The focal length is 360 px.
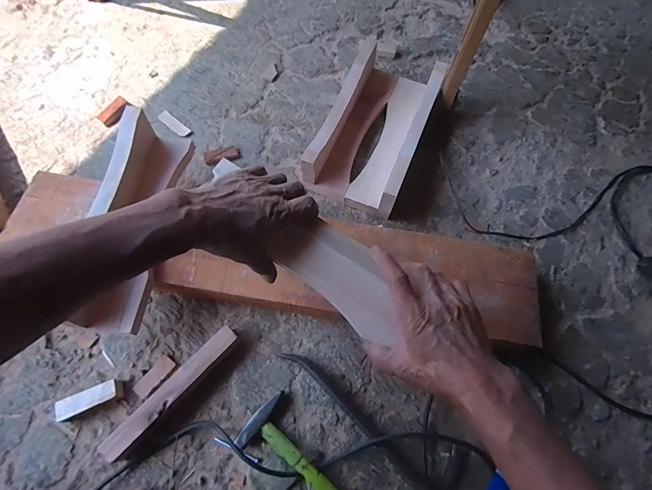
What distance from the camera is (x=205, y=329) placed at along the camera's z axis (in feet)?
1.889

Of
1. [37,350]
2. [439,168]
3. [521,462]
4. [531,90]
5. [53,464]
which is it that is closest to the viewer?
[521,462]

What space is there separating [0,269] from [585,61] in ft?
3.645

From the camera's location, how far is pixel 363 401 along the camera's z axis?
0.540 meters

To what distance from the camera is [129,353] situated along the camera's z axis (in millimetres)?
562

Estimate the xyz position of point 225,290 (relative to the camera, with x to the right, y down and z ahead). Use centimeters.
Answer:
(-14.8, 6.7, 53.2)

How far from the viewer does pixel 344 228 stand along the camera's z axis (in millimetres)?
580

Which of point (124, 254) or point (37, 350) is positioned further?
point (37, 350)

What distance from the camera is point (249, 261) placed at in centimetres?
39.6

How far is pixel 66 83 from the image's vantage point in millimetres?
765

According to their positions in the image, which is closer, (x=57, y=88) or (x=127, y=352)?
(x=127, y=352)

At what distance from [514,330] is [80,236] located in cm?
53.2

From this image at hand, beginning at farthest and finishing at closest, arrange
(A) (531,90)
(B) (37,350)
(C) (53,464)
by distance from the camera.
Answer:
(A) (531,90) > (B) (37,350) > (C) (53,464)

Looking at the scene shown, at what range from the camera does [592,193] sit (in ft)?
2.294

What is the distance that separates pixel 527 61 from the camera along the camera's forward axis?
2.738ft

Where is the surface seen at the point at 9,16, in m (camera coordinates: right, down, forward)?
(-0.733, -0.529, 0.837)

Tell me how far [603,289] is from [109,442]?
0.804m

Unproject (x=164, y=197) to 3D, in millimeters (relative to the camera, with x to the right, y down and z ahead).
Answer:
(-148, -44, 332)

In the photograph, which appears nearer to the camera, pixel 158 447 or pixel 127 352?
pixel 158 447

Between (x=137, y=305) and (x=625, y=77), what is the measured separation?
1.099 meters

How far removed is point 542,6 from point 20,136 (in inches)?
48.13

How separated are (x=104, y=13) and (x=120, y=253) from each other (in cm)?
87.3

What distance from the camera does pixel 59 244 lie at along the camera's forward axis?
0.264 meters
